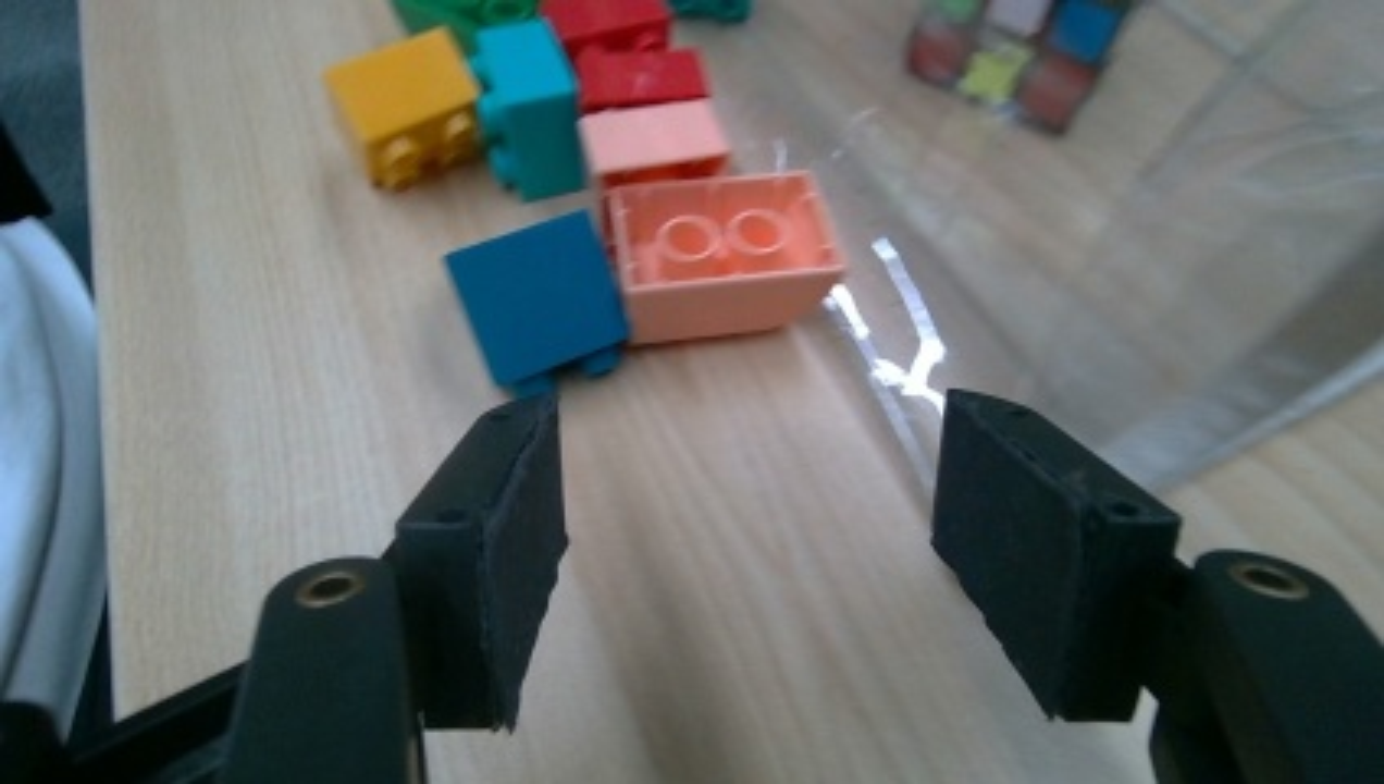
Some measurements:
Determine the physical width of the blue brick at (533, 295). [meters] Answer in JSON.
=> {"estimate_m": 0.03}
How long would the salmon brick at (729, 253) be if I held it up to a ruler? [meters] Answer in JSON.
=> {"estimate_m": 0.05}
Can you tell whether the salmon brick at (729, 253) is broader than 0.06 m? Answer in JSON.
=> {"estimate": false}
Camera distance of the blue brick at (533, 295)? [meters] Answer in JSON.
=> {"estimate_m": 0.15}
